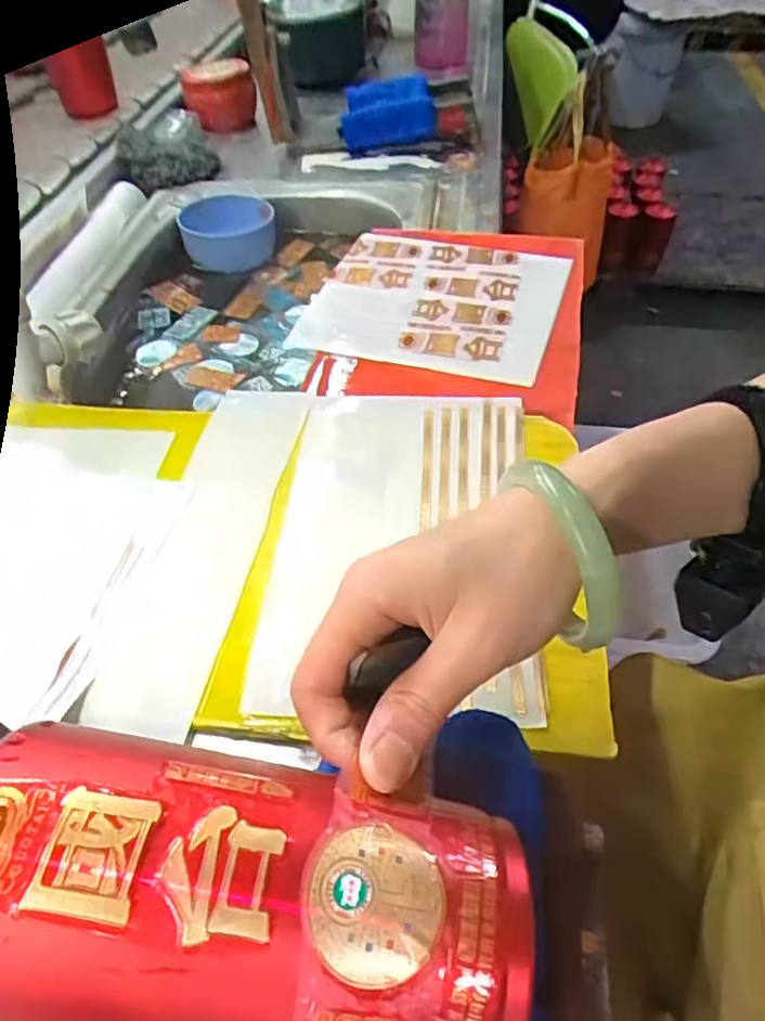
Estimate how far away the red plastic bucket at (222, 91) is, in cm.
96.7
